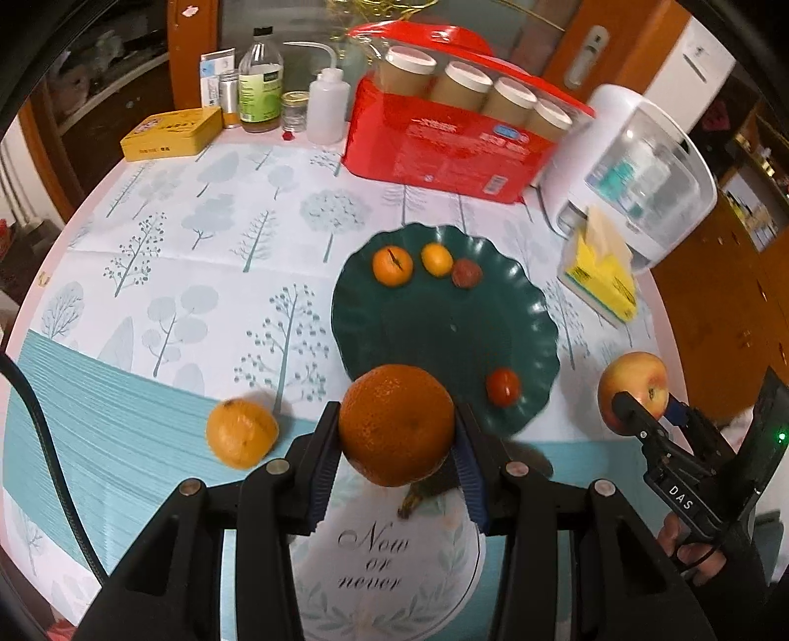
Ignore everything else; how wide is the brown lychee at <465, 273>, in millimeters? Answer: That'd be about 33 millimeters.
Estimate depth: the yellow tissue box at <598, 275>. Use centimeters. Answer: I'd estimate 34.3 centimeters.
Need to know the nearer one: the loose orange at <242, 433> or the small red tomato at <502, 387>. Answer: The loose orange is nearer.
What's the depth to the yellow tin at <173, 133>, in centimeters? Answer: That's 30.2 centimeters.
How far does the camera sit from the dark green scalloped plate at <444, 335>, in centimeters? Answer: I'd say 29.5 centimeters.
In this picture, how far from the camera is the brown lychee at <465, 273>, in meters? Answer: It's roughly 0.308 meters from the lens.
